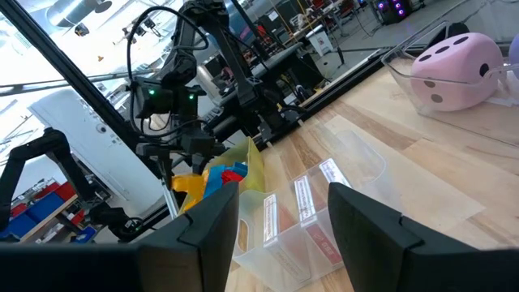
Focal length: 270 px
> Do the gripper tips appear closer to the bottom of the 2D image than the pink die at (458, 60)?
Yes.
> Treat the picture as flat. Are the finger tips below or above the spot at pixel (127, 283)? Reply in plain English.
The finger tips appear above the spot at pixel (127, 283) in the picture.
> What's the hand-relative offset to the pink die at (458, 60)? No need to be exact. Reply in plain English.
Estimate: 24 cm to the right, 4 cm up and 26 cm forward.
